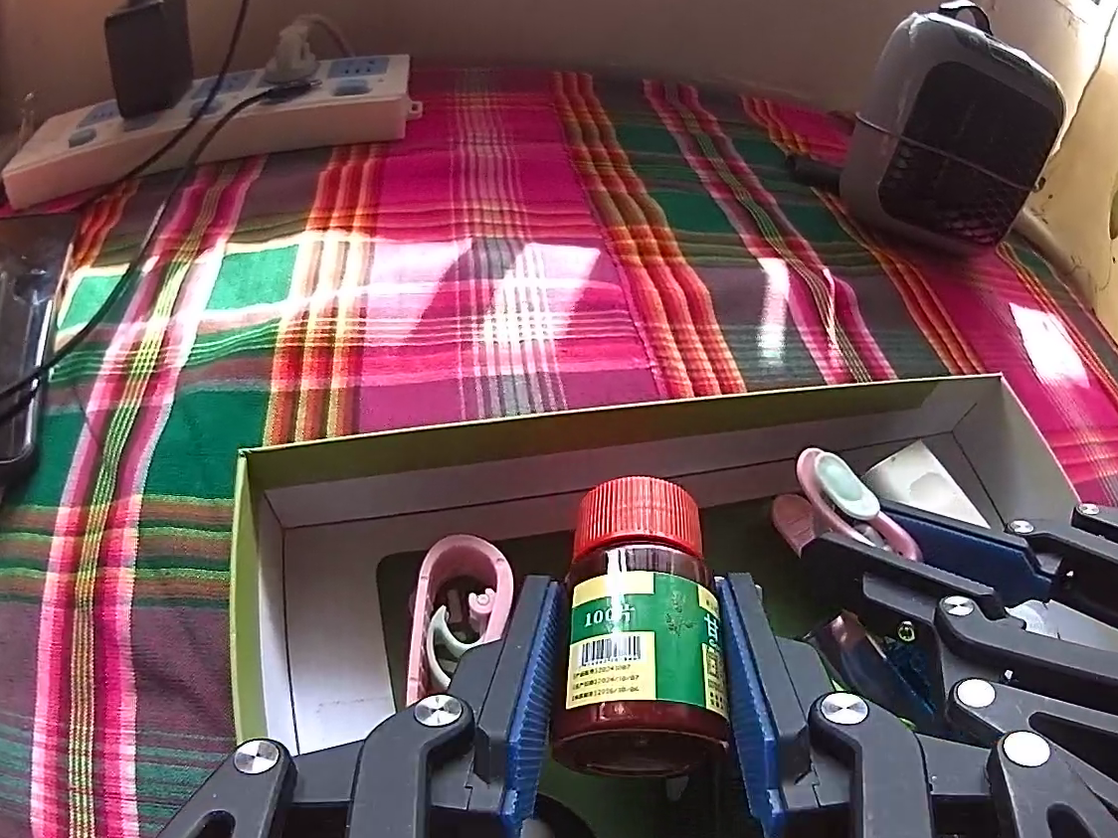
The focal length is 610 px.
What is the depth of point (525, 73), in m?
0.356
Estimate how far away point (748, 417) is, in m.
0.166
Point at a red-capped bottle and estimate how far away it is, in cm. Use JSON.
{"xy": [643, 708], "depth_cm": 8.9}
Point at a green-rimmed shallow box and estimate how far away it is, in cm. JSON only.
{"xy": [338, 668], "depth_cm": 12.6}
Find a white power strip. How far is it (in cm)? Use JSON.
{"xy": [355, 102], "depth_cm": 25.0}
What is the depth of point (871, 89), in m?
0.273
